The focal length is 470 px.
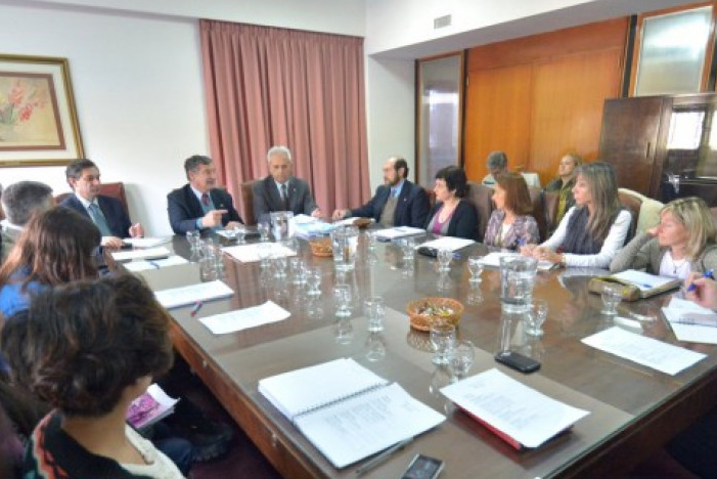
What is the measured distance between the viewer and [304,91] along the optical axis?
18.6ft

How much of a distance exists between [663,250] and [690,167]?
1.79 metres

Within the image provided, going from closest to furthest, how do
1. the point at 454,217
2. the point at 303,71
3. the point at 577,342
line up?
the point at 577,342 < the point at 454,217 < the point at 303,71

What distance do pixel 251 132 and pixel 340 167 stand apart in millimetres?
1167

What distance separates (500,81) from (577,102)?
97 cm

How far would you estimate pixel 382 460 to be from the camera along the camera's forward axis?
2.84 feet

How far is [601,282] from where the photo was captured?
1768 mm

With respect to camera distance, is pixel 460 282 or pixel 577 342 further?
pixel 460 282

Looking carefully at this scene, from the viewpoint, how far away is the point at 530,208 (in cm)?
285

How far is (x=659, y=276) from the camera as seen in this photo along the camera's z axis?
6.58 ft

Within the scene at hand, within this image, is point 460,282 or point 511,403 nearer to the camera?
point 511,403

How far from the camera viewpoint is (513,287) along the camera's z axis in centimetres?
171

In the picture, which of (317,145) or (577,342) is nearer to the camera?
(577,342)

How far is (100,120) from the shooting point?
4731mm

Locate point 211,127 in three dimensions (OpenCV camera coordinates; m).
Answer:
(-1.51, -1.14, 5.23)

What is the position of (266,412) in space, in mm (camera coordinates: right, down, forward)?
(-205, 395, 1056)

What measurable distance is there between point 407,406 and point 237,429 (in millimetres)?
1186

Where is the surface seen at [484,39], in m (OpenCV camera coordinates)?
(1.33, -2.05, 5.08)

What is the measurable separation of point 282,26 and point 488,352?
493 cm

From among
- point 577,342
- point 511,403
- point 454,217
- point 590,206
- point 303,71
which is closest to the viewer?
point 511,403

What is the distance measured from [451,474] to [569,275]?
151 centimetres

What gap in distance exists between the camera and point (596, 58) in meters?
4.39

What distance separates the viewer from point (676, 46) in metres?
3.87
